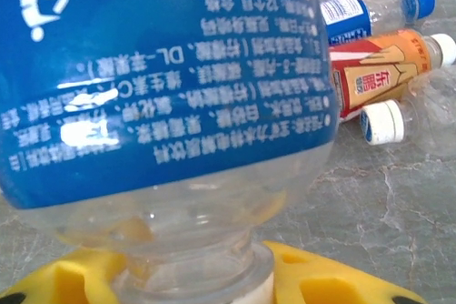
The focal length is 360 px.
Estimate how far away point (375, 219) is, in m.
0.255
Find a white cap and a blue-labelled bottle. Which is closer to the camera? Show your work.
White cap: at (381, 119), depth ~ 24.9 cm
Blue-labelled bottle: at (374, 8), depth ~ 30.7 cm
Comparison: 24.9 < 30.7
Closer to the camera: white cap
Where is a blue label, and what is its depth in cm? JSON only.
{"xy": [144, 57], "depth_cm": 5.6}
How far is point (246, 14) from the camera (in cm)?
6.3
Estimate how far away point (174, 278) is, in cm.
6.5
